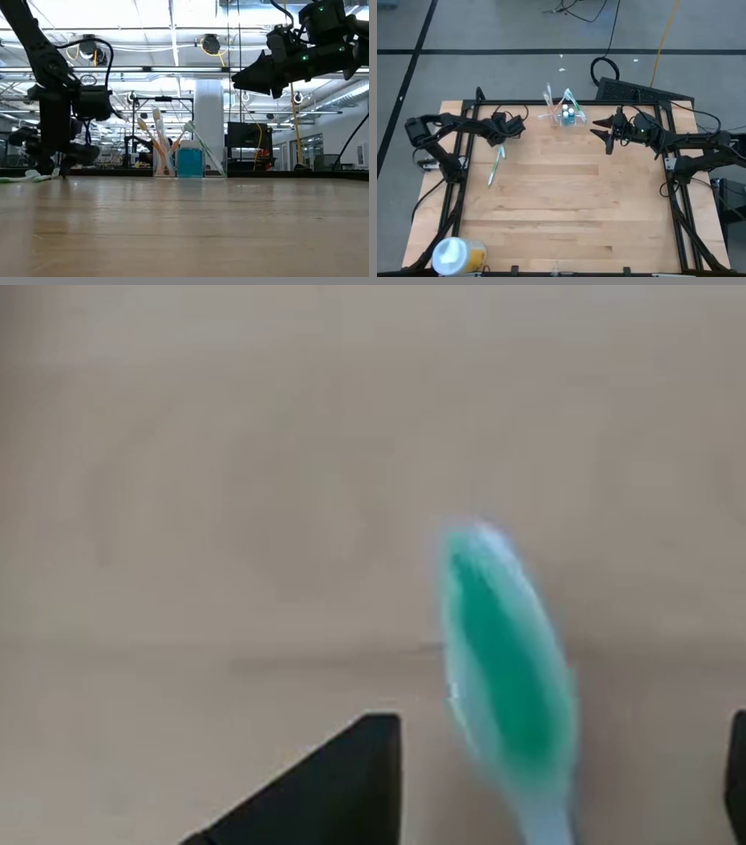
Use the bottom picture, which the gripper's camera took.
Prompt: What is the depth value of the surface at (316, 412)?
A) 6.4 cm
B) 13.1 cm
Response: B)

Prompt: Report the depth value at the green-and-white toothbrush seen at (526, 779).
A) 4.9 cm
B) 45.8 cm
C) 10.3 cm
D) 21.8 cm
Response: C)

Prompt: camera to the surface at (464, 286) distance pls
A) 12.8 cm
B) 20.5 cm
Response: A)

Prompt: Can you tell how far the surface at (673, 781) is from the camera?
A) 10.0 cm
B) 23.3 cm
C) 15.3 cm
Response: A)

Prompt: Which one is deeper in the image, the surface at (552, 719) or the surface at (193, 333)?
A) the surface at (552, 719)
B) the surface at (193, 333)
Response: B)

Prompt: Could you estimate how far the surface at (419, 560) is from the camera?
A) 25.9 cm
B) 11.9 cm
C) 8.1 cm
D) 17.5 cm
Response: B)

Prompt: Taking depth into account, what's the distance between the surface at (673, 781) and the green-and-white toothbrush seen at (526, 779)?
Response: 1.6 cm

